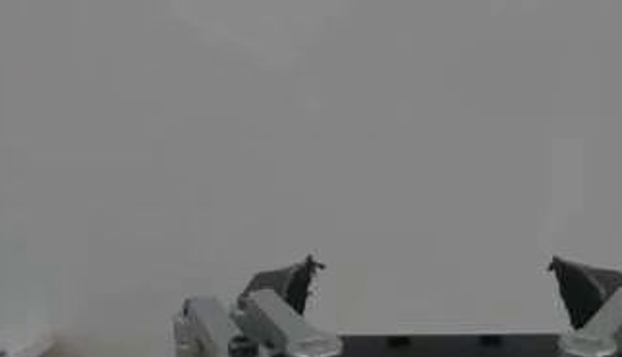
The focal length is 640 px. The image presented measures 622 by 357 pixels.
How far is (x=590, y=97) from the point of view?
58.6 cm

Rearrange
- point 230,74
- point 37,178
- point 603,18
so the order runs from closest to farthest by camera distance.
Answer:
point 603,18
point 230,74
point 37,178

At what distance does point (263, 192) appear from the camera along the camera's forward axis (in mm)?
671

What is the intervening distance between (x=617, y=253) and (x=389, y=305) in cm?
24.1

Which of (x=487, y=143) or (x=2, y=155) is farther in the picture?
(x=2, y=155)

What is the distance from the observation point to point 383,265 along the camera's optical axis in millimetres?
665

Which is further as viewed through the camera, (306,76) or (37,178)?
(37,178)

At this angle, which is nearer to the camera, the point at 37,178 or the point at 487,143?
the point at 487,143

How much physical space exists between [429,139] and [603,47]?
191mm

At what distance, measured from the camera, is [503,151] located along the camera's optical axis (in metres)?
0.614

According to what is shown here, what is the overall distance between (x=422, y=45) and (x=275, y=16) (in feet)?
0.486

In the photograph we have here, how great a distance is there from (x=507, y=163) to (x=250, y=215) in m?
0.269

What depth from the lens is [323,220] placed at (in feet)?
2.184

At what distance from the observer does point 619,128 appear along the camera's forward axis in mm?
587

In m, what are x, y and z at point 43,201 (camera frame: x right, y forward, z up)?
(-0.279, 0.719, -0.022)

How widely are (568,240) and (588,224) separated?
0.98 inches

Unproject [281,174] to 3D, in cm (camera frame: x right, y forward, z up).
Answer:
(-2.8, 66.3, 0.5)

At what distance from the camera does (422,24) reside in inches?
23.71

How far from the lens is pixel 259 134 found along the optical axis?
2.160 feet

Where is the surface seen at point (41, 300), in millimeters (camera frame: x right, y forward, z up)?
(-287, 745, -129)

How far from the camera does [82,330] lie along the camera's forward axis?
74.5 centimetres

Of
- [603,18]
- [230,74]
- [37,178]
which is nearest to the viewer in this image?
[603,18]

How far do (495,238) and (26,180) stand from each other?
49.6cm
